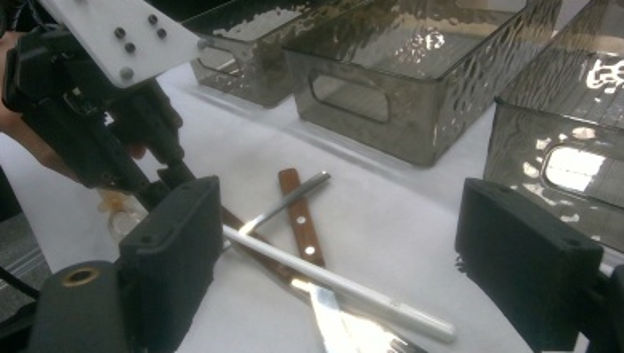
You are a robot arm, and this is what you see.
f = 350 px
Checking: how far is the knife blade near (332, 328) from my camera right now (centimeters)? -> Measured from the camera, the knife blade near (332, 328) is 18.9 centimeters away.
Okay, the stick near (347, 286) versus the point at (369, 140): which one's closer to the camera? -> Between the stick near (347, 286) and the point at (369, 140), the one more in the foreground is the stick near (347, 286).
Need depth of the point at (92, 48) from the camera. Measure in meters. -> In this image, the depth of the point at (92, 48) is roughly 0.158 meters.
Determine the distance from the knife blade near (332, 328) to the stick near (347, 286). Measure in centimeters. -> Between the knife blade near (332, 328) and the stick near (347, 286), the distance is 2.4 centimeters.
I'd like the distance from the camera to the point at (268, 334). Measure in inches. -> Seen from the camera, the point at (268, 334) lies at a depth of 7.7 inches.
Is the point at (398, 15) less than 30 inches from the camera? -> Yep.
